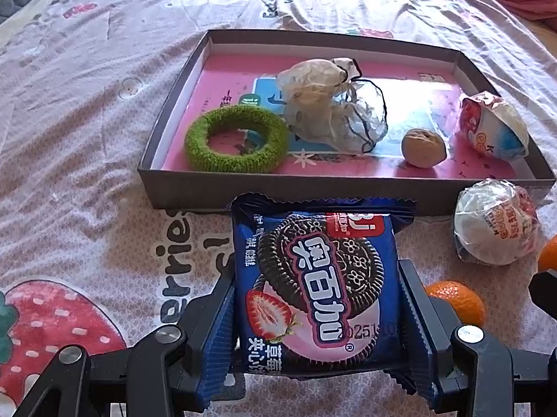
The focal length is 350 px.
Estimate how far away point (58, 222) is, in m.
0.19
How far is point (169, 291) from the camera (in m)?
0.17
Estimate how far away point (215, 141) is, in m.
0.25
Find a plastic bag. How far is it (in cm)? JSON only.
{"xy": [333, 107], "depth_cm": 25.8}
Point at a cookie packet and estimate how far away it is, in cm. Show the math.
Pixel: (317, 282)
Edges: (235, 284), (399, 289)
Span in pixels = sqrt((399 - 235)^2 + (289 - 284)^2) = 164 px
Physical span ≈ 5.0 cm
Distance = focal length * physical span / span in pixels = 350 * 5.0 / 164 = 10.7 cm
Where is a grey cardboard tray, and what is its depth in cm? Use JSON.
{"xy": [170, 189], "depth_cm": 20.1}
